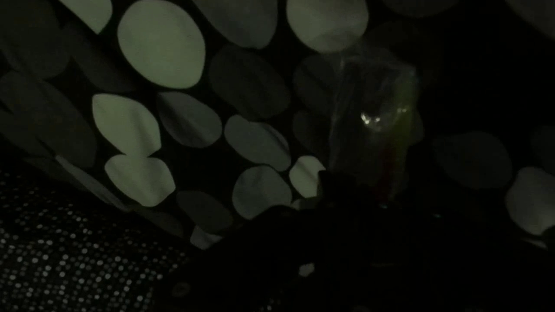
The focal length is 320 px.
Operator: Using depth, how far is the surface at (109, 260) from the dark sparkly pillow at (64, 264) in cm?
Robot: approx. 3.7 centimeters
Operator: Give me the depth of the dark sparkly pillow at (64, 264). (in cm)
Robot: approx. 28.3 centimeters
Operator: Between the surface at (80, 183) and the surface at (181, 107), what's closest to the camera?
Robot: the surface at (181, 107)
